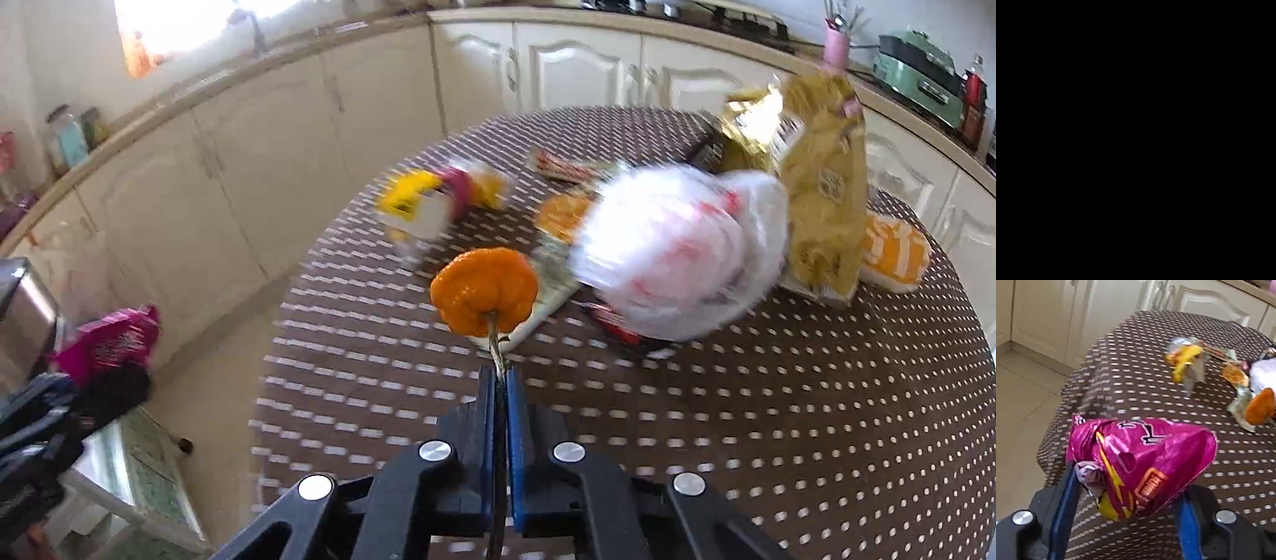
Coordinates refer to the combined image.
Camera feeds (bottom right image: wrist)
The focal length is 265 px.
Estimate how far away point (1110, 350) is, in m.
0.31
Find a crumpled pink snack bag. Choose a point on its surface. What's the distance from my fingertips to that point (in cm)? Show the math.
Where the fingertips would meet: at (1121, 469), depth ≈ 13.1 cm
Crumpled pink snack bag: at (1141, 463), depth ≈ 9.5 cm
Forward = object depth - fingertip depth = 9.5 - 13.1 = -3.6 cm
Right of the fingertips ≈ 0.7 cm
Down from the fingertips ≈ -1.2 cm
Total distance = sqrt(forward^2 + right^2 + down^2) = sqrt((-3.6)^2 + 0.7^2 + (-1.2)^2) = 3.9 cm
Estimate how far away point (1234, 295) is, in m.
0.89
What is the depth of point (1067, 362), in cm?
139.4
